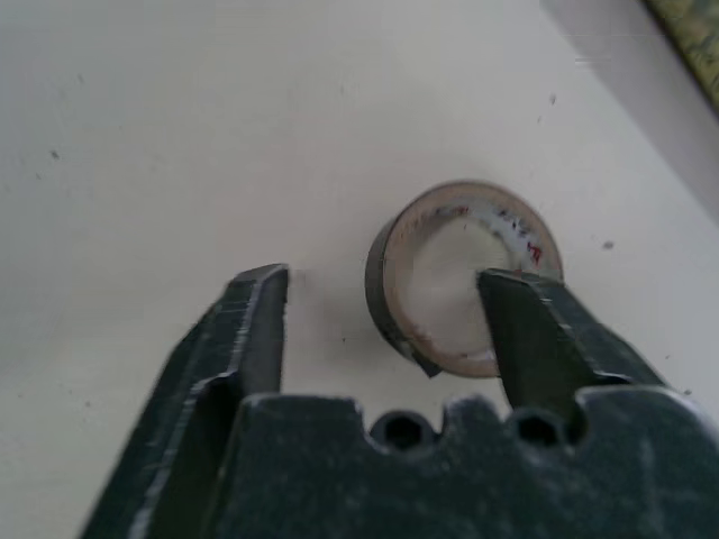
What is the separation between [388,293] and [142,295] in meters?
0.061

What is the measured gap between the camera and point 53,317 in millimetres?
104

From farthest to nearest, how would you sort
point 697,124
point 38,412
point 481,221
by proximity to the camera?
point 697,124 > point 481,221 > point 38,412

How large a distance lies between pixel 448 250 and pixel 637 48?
0.112 meters

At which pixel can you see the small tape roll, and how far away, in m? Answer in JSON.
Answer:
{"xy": [463, 276], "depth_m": 0.124}

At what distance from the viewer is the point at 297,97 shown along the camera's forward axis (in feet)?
0.417

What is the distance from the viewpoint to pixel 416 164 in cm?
13.3

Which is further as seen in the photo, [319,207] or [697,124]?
[697,124]

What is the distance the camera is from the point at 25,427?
100mm

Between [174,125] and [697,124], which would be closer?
[174,125]

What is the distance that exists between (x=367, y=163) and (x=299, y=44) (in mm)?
41

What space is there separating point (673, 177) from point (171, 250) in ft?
0.570

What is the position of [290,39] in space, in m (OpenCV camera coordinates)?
(-0.019, -0.067, 0.129)

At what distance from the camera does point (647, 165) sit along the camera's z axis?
0.159 meters

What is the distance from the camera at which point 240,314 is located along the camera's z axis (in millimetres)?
76

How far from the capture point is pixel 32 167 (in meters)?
0.108

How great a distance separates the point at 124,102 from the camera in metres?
0.116

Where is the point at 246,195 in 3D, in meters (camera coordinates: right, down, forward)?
(-0.029, -0.019, 0.119)
